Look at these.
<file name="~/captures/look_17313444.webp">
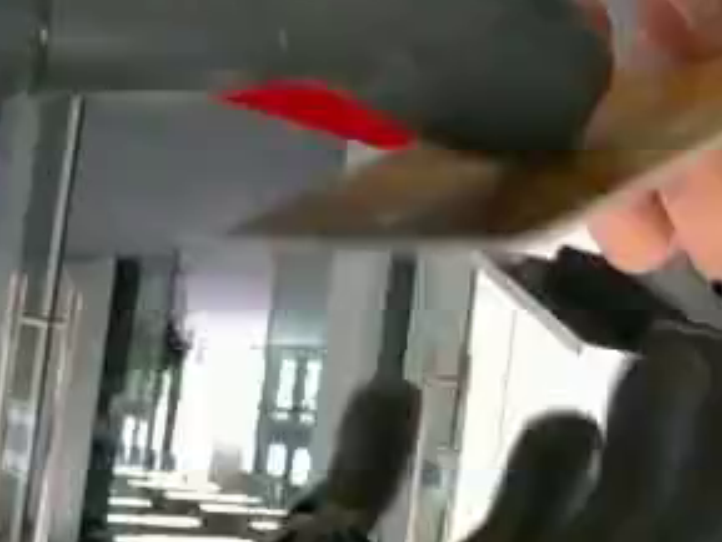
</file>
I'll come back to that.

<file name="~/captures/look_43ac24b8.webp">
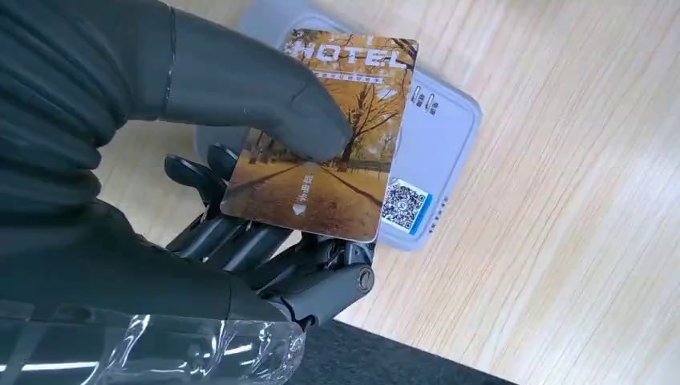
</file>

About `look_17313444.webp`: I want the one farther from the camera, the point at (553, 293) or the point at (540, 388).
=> point at (540, 388)
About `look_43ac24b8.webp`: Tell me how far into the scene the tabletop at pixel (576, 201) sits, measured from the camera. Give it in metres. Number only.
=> 0.23
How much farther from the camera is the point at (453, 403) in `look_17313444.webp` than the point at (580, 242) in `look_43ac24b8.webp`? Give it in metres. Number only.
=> 3.16
